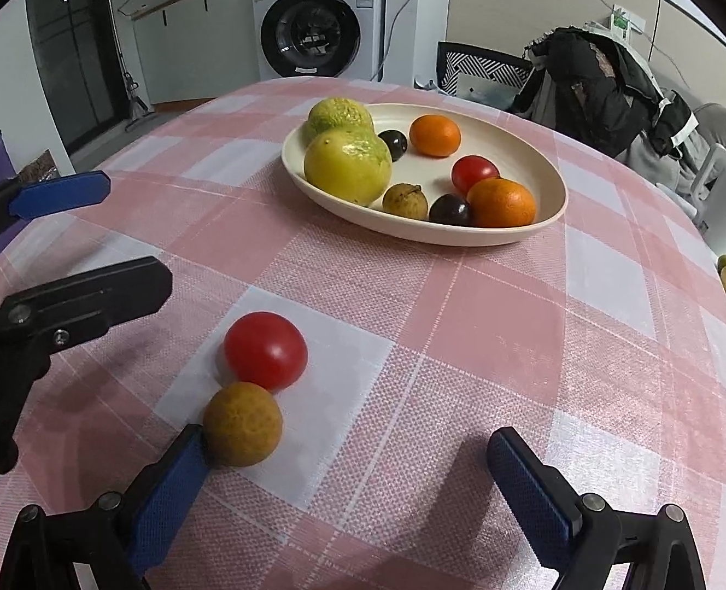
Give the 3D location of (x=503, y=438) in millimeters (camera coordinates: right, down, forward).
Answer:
(46, 45, 93)

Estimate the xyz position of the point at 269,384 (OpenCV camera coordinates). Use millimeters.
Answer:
(-32, 30, 108)

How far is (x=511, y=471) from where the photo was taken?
83 mm

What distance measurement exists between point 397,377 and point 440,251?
0.250ft

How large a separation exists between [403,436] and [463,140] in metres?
0.244

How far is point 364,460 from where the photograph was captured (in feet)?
0.338

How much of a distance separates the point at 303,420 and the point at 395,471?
37 mm

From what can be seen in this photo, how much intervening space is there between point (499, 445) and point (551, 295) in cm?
9.4

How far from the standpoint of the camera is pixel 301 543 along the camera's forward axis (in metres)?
0.083

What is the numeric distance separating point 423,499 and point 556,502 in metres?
0.047

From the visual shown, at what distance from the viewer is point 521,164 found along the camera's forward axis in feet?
0.746

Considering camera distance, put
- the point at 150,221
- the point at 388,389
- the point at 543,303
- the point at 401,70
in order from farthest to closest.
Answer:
the point at 401,70 → the point at 150,221 → the point at 543,303 → the point at 388,389

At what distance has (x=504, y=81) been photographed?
1309 mm

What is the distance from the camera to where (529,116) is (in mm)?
1182

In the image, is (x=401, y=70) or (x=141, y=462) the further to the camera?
(x=401, y=70)

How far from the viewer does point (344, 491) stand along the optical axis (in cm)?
9.6

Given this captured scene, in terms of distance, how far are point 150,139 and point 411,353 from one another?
0.390 metres

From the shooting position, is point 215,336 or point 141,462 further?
point 215,336

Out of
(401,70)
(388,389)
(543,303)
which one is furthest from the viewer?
(401,70)

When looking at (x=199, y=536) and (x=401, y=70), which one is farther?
(x=401, y=70)

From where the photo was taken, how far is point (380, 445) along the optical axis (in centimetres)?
10.6

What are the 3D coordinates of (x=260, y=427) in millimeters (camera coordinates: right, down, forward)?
(-31, 39, 91)

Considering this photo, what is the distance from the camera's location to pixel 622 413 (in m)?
0.111
